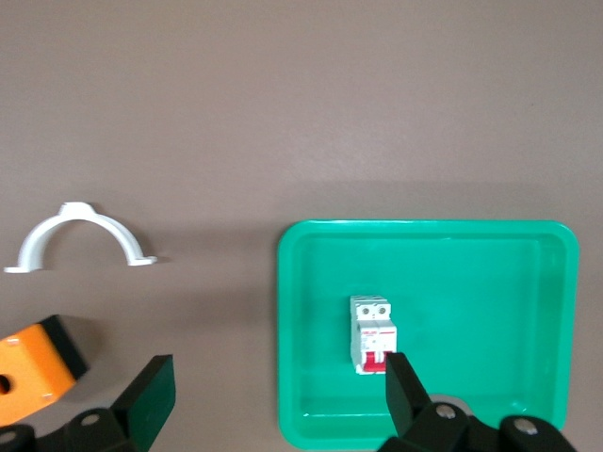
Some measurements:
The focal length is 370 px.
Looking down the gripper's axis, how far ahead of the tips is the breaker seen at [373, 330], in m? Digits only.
0.188
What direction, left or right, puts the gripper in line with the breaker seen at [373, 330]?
right
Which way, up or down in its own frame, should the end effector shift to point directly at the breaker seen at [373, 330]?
down
